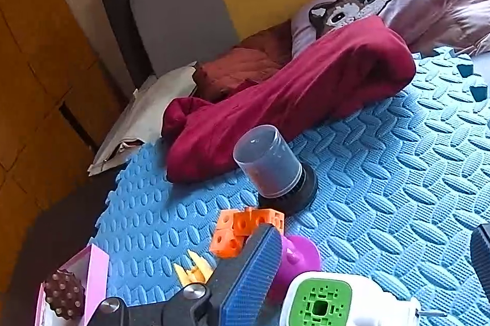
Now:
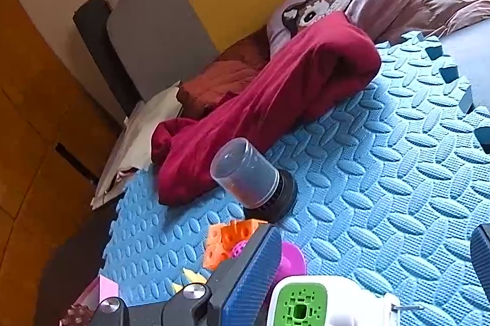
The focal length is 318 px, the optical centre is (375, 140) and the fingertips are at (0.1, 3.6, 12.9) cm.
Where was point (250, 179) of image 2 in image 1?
[274, 168]
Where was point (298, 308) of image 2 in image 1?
[318, 304]
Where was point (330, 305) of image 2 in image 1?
[353, 304]
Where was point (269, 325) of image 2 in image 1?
[283, 320]
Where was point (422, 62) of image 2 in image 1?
[453, 78]
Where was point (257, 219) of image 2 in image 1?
[274, 210]
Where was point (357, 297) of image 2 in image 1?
[380, 299]
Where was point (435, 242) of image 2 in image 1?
[456, 253]
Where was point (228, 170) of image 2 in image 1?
[254, 156]
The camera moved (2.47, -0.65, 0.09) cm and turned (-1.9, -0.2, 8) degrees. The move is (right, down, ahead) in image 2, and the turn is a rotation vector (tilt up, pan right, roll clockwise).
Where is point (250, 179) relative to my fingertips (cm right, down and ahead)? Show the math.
Same point in image 1: (274, 168)
Lens distortion: too large to triangulate
Estimated depth ≈ 23.5 cm
Right of the camera ≈ -9.8 cm
Down from the camera ≈ 3.0 cm
Offset = (right, down, depth) - fingertips = (-9.8, 3.0, 23.5) - (0.1, 3.6, 12.9) = (-9.9, -0.6, 10.6) cm
Between the fingers? no
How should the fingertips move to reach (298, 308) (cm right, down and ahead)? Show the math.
Same point in image 1: (318, 304)
Lens distortion: too large to triangulate
Estimated depth ≈ 15.7 cm
Right of the camera ≈ -4.3 cm
Down from the camera ≈ 9.4 cm
Offset = (right, down, depth) - fingertips = (-4.3, 9.4, 15.7) - (0.1, 3.6, 12.9) = (-4.4, 5.8, 2.8) cm
Between the fingers? no
